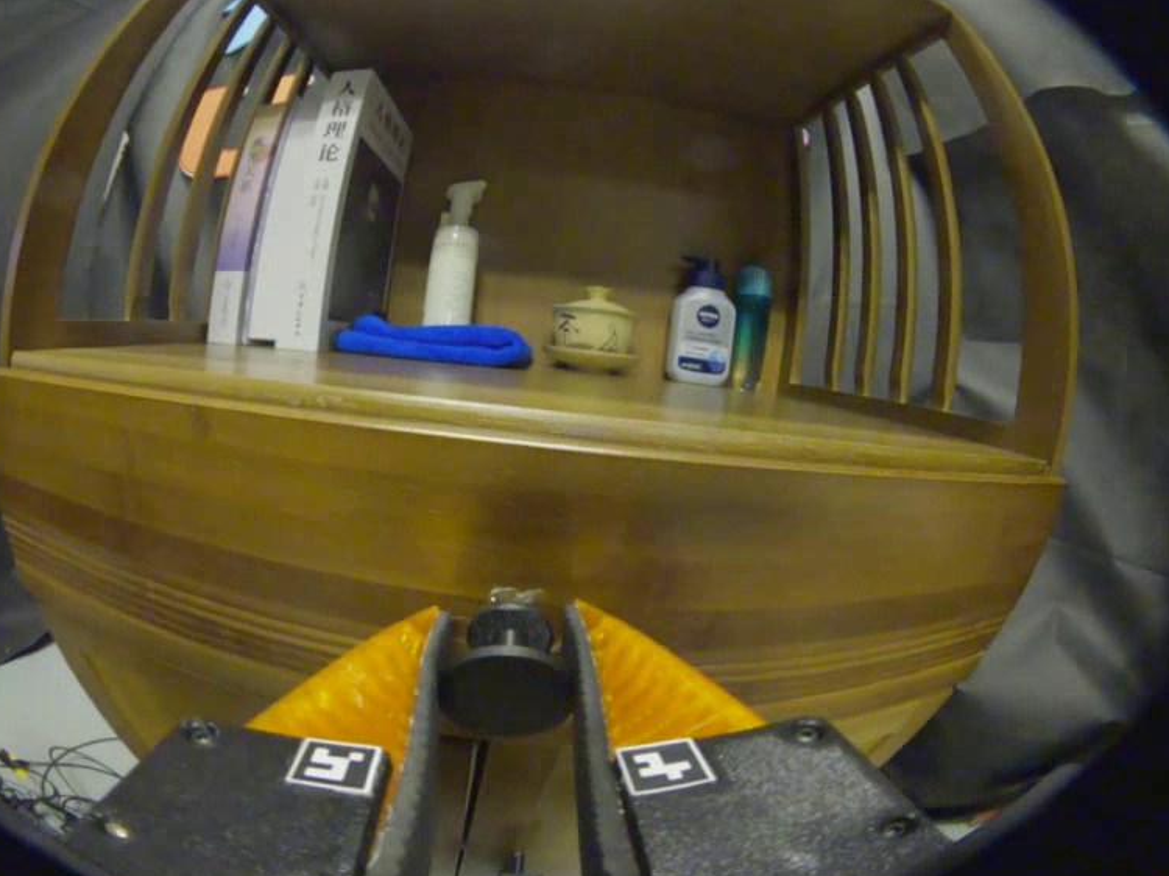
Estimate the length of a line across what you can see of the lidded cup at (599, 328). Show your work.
Real size ≈ 7.0 cm
Edge pixels: (552, 323), (634, 333)
Apparent size = √((634 - 552)² + (333 - 323)²) = 83 px
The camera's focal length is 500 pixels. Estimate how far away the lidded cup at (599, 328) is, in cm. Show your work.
Distance = focal length · real size / apparent size = 500 · 7.0 / 83 = 42.2 cm
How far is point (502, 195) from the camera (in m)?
0.466
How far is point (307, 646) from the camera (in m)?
0.150
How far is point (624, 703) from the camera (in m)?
0.088
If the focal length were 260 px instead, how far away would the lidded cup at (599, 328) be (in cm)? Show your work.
Distance = focal length · real size / apparent size = 260 · 7.0 / 83 = 21.9 cm
